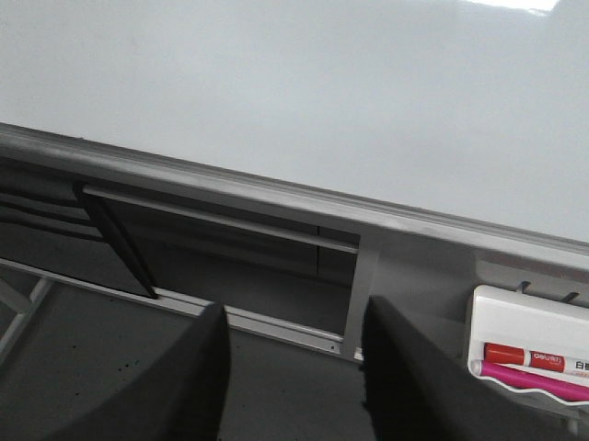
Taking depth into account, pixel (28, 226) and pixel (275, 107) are 0.441 metres apart.
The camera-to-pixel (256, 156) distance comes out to 0.318 metres.
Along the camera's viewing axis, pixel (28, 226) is 0.580 metres out.
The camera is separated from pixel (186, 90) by 0.311 metres.
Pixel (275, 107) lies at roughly 0.299 metres from the camera.
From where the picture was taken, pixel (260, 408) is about 1.015 metres away.
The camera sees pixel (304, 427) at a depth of 0.989 metres.
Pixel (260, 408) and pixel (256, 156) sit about 0.849 metres from each other.
